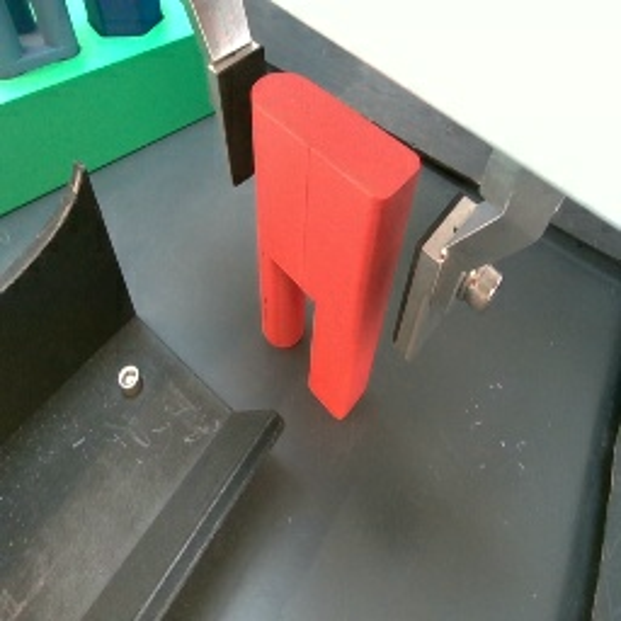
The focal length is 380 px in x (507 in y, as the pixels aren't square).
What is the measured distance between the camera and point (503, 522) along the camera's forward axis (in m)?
0.163

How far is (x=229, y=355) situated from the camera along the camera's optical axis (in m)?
0.198

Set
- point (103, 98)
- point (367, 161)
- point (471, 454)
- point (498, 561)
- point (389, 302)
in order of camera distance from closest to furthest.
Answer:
point (367, 161), point (498, 561), point (471, 454), point (389, 302), point (103, 98)

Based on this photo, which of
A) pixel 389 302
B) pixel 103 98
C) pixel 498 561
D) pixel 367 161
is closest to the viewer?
pixel 367 161

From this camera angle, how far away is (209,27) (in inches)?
5.16

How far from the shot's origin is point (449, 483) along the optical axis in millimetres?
171

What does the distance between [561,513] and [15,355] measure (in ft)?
0.780

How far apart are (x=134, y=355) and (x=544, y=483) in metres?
0.200

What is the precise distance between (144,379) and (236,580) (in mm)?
81

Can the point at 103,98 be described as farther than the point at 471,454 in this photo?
Yes

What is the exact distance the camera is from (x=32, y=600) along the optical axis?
136 mm

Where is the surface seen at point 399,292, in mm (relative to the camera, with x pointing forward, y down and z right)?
(224, -8, 57)

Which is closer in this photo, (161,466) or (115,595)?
(115,595)

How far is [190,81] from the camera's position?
0.283 metres

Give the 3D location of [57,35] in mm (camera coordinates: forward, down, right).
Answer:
(232, -128, -152)

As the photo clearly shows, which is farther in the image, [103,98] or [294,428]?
[103,98]

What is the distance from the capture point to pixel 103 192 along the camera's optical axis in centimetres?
25.6

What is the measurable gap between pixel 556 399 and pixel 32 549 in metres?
0.243

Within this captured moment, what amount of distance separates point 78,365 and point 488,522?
7.71 inches

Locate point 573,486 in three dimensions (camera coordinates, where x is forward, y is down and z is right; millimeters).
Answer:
(173, 61, 125)

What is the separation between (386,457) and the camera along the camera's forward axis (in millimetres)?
176

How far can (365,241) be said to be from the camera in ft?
0.382

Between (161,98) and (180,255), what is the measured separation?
10.5 cm
